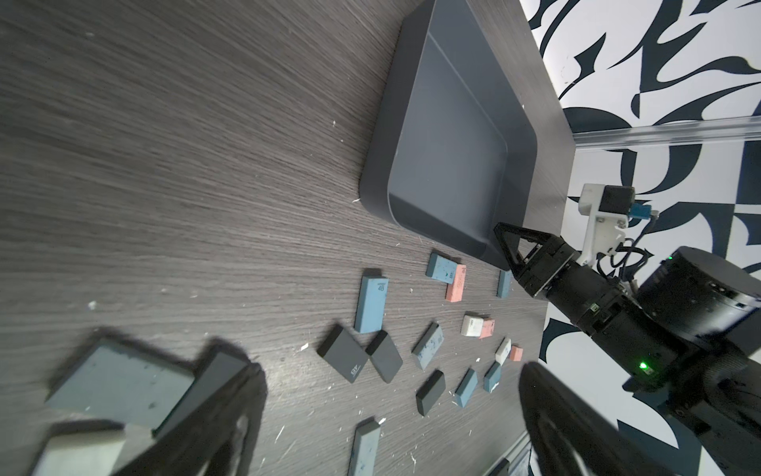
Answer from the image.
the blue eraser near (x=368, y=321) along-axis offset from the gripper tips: 0.106 m
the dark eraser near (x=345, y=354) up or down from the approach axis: down
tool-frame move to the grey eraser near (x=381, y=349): left 0.005 m, then down 0.113 m, then forward 0.107 m
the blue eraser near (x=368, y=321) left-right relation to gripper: left
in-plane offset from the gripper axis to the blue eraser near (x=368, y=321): left 0.016 m, then down 0.080 m
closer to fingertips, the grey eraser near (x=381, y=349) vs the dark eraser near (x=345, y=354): the dark eraser
